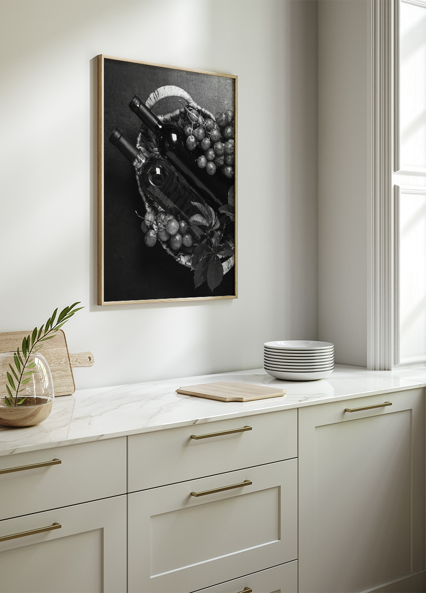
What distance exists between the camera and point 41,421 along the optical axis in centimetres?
167

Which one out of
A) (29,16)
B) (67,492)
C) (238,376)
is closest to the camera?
(67,492)

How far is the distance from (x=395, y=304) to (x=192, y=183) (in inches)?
38.8

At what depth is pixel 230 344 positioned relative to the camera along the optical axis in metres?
2.59

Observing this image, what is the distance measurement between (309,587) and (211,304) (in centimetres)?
111

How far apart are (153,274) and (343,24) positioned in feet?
4.67

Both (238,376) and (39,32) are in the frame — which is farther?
(238,376)

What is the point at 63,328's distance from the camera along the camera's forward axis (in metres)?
2.15

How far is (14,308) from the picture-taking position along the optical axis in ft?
6.70

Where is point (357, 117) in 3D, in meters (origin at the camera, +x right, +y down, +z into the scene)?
(0.63, -0.77, 2.63)

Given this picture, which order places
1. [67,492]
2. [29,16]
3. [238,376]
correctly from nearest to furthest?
[67,492]
[29,16]
[238,376]

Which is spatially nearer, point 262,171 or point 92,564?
point 92,564

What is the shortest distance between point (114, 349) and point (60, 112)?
868mm

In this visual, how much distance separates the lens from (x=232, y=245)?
8.36 ft

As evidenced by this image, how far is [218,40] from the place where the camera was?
2.50 meters

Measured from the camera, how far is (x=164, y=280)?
2.36 metres

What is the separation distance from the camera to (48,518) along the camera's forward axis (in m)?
1.53

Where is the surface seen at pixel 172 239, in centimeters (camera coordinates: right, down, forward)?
(-16, -22, 238)

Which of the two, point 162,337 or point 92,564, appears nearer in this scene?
point 92,564

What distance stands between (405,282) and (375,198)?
15.0 inches

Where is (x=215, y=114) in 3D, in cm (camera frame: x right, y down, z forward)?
(1, -75, 248)

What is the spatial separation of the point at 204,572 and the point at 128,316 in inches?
37.0

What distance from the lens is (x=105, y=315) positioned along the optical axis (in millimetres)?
2240
